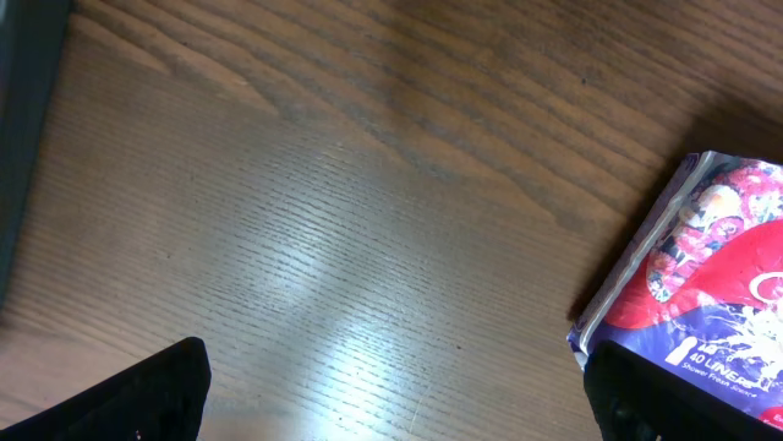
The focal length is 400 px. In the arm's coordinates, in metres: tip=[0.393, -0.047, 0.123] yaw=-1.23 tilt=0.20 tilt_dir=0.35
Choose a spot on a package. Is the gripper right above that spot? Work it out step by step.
Package: at (686, 305)
Spot straight below the gripper: (393, 220)
Offset right in the picture ≈ 0.132 m
Offset up in the picture ≈ -0.023 m
Picture right, in the arm's axes = (cos(yaw), sin(yaw)) = (cos(-1.23), sin(-1.23)) = (0.334, -0.942)
Picture up, in the arm's axes = (-sin(yaw), cos(yaw)) = (0.942, 0.334)
Move = offset right × picture right + offset up × picture up = 0.132 × (0.334, -0.942) + (-0.023) × (0.942, 0.334) = (0.022, -0.132) m
Target = tip + move = (0.393, -0.047) + (0.022, -0.132) = (0.415, -0.179) m
Distance to move = √(0.022² + (-0.132)²) = 0.134 m
Lined up (within 0.02 m)? 0.134 ≥ 0.02, so no
